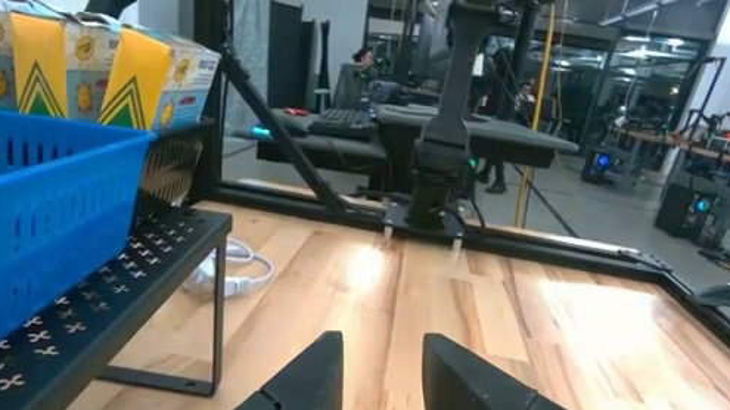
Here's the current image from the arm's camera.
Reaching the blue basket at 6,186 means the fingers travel 102 mm left, 31 mm up and 32 mm forward.
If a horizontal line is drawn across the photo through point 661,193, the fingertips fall below it.
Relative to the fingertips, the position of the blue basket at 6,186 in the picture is higher.
